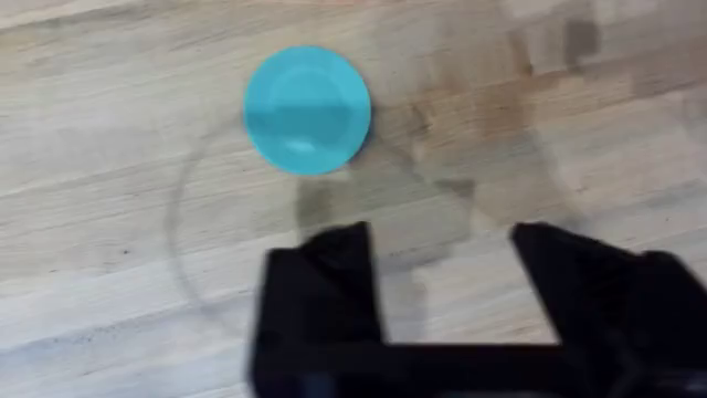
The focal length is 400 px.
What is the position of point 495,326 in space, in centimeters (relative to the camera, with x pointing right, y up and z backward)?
(15.0, -12.7, -41.6)

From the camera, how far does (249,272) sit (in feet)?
1.276

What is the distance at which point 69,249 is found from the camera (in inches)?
14.69

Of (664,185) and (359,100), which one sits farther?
(664,185)

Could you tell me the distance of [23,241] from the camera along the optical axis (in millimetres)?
369

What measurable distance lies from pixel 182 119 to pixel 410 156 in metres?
0.214

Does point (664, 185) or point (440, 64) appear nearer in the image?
point (440, 64)

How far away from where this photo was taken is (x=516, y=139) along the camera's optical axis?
1.291ft

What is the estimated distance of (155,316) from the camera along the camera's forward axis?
38.7 centimetres

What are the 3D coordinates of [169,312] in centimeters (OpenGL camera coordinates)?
(-17.4, -10.5, -38.8)

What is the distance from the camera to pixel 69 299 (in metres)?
0.379

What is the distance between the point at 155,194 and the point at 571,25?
0.424 meters

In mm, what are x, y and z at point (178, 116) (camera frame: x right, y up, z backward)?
(-156, 79, -366)

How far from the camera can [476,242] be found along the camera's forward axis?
1.323 feet

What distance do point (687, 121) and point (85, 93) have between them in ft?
1.894

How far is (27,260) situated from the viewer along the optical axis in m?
0.371

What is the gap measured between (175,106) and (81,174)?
4.15 inches

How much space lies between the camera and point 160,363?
394mm

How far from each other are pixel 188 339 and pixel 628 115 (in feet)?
1.596

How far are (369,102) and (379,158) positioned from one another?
0.053m
